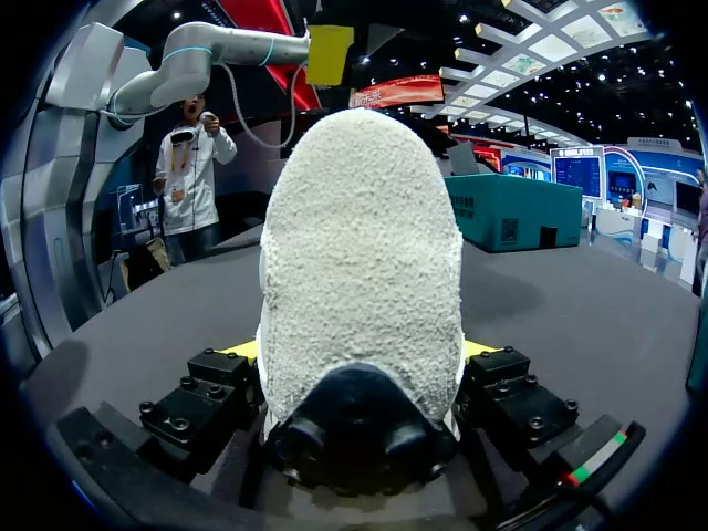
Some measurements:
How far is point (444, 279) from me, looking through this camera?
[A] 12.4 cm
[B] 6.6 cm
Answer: [B] 6.6 cm
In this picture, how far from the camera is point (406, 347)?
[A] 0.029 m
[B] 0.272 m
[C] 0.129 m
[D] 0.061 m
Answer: [D] 0.061 m
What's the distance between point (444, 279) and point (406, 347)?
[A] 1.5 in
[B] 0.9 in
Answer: [B] 0.9 in
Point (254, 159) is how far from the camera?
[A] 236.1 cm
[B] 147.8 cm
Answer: [A] 236.1 cm
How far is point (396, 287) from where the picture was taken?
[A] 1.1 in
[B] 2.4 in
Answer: [B] 2.4 in
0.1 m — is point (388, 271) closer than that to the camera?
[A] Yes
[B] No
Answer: [A] Yes
